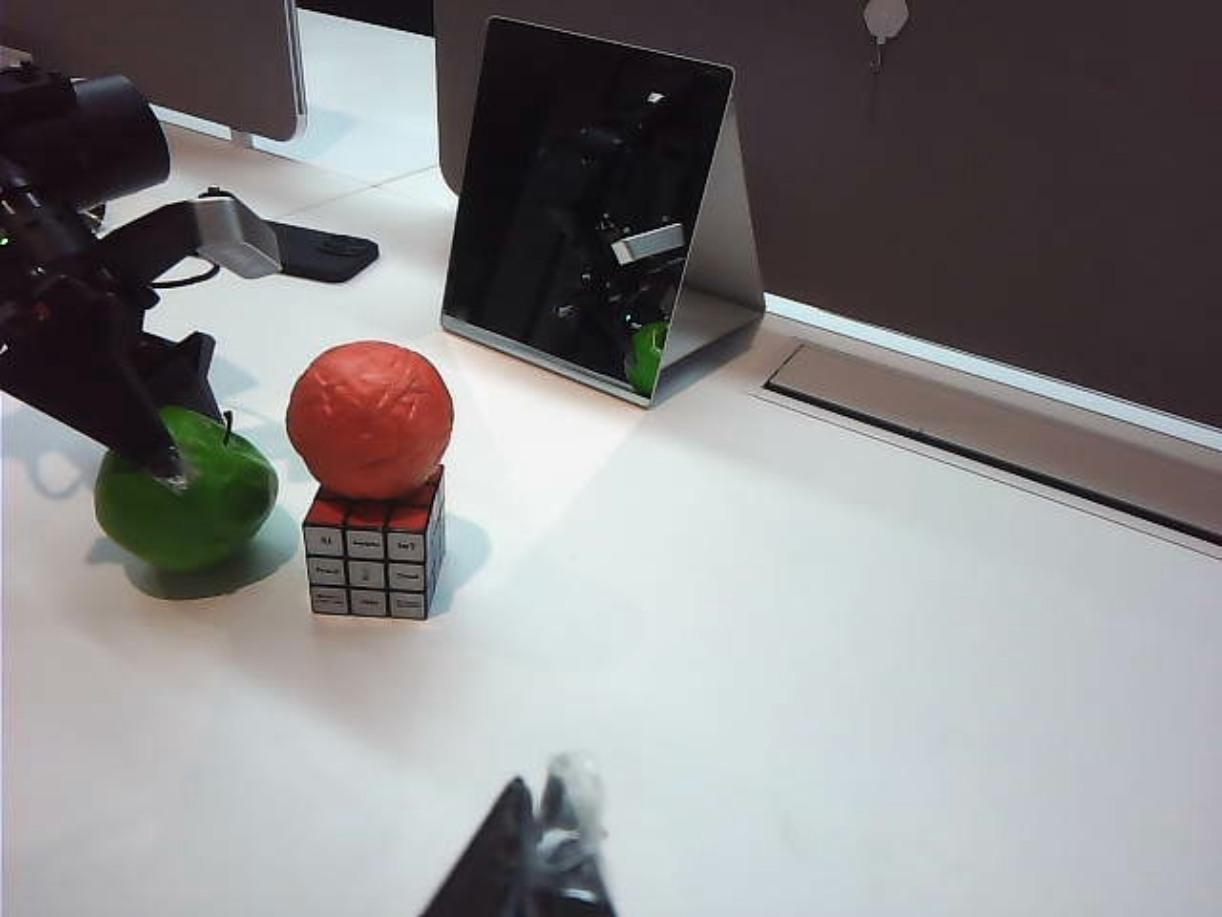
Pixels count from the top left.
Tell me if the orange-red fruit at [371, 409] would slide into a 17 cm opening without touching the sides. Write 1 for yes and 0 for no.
1

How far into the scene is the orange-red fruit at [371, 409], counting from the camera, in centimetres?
About 38.4 cm.

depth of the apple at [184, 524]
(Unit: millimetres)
It's about 412 mm away.

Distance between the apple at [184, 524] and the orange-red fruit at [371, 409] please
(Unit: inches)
I'd say 4.4 in.

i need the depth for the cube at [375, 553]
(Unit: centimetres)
The cube at [375, 553] sits about 41.2 cm away.

